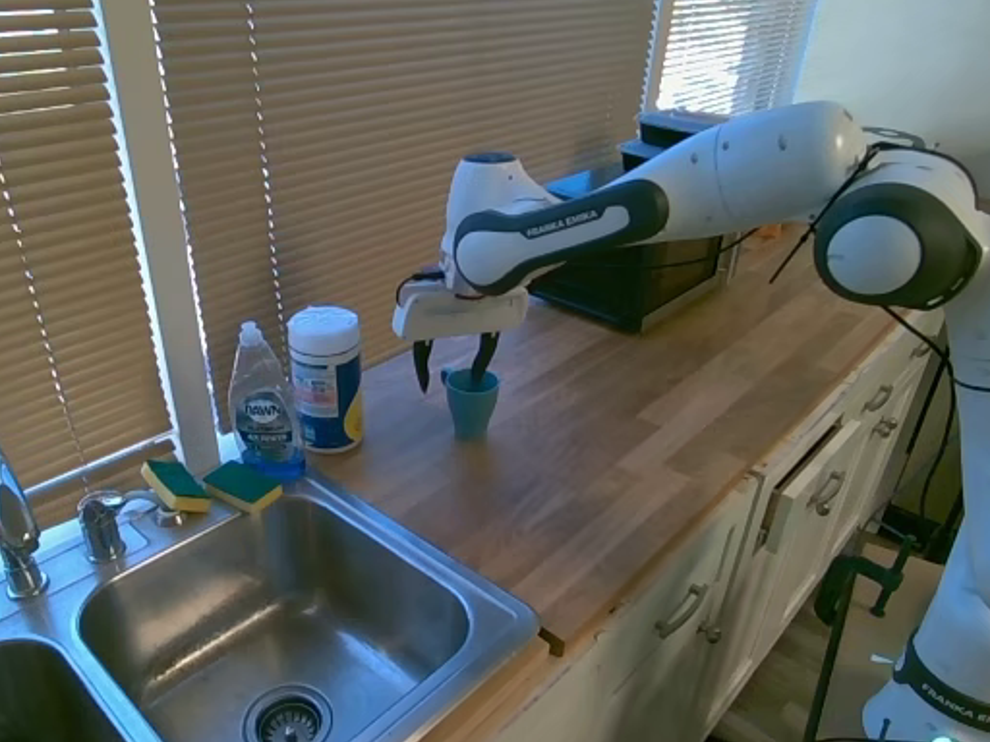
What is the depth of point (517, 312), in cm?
112.4
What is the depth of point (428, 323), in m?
1.077
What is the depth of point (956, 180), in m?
0.684
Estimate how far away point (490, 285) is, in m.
0.904
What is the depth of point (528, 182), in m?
0.964
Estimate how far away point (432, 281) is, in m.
1.057
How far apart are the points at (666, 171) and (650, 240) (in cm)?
7.0
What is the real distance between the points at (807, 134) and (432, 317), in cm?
50.4
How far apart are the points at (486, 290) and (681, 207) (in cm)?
23.3
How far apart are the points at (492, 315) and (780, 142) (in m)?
0.464
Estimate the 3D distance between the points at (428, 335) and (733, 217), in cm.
43.7
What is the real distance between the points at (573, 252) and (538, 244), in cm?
4.0
